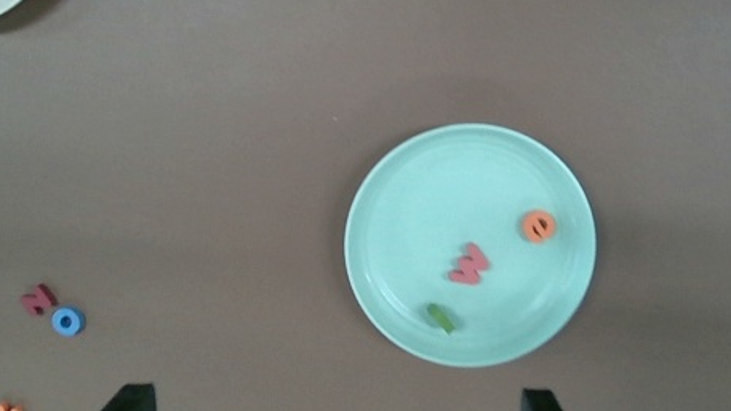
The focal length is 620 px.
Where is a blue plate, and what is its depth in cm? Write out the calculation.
Pixel: (456, 186)
Opposite edges: (346, 245), (594, 245)
Span in the image = 594 - 346 = 248 px
Real span: about 19.7 cm
Depth = focal length * real span / span in the image = 620 * 19.7 / 248 = 49.2 cm
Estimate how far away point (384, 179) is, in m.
0.497
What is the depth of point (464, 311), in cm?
52.2
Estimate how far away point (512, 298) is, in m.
0.518
